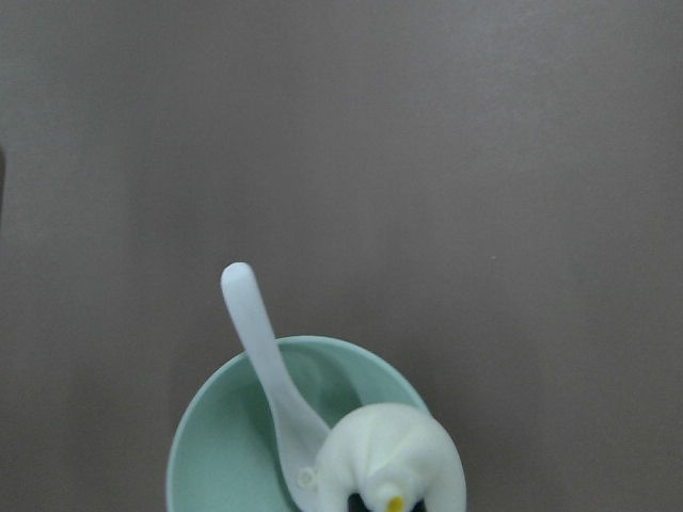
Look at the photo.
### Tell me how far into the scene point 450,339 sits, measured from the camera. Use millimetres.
around 288 mm

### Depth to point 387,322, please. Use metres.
around 0.296 m

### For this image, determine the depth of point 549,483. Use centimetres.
around 26.1 cm

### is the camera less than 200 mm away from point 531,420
no

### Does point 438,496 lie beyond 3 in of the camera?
yes

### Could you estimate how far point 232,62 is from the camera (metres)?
around 0.362 m

